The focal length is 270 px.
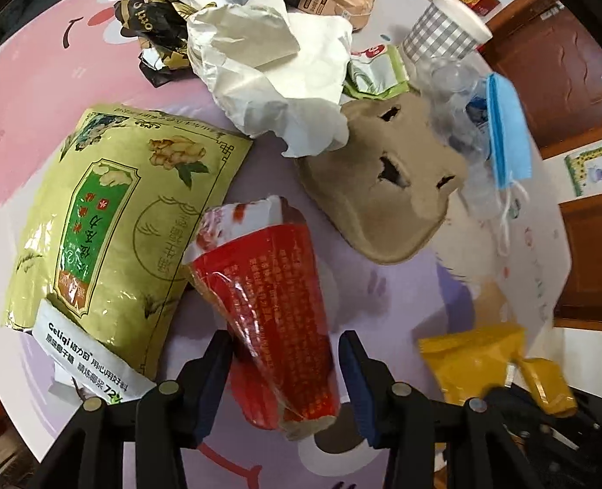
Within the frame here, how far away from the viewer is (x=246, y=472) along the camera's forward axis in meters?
0.110

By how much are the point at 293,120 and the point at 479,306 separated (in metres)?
0.180

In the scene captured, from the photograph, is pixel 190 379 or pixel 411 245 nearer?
pixel 190 379

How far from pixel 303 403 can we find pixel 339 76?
0.540ft

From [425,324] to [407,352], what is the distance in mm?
21

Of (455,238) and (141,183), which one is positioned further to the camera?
(455,238)

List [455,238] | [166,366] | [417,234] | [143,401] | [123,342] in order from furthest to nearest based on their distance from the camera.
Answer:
[455,238]
[417,234]
[166,366]
[123,342]
[143,401]

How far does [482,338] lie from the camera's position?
0.415 feet

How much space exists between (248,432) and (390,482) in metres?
0.101

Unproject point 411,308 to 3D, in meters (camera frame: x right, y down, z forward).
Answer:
(0.067, 0.037, 0.149)

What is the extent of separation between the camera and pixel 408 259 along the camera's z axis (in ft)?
0.496

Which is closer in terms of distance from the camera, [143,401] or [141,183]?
[143,401]

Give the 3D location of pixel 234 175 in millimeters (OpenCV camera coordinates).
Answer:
(-32, -34, 125)

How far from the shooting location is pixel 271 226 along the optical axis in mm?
95

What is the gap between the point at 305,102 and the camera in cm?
9.1

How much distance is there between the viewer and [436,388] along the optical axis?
148 mm

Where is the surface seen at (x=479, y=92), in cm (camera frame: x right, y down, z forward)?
(11.9, -10.4, 12.7)

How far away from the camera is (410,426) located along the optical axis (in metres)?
0.055

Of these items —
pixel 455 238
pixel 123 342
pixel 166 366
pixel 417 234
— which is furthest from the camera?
pixel 455 238

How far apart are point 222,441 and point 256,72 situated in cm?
17.4

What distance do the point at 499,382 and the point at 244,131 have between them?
0.620 feet

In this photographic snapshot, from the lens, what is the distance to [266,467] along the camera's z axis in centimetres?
11.3

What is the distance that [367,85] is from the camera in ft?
0.539
